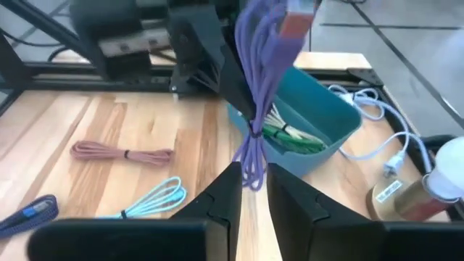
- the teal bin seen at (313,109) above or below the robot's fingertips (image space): above
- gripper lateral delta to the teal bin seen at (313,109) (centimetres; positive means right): 13.3
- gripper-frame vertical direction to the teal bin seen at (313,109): down
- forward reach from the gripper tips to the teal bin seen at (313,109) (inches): 12.3
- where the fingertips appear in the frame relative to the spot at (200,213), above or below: above
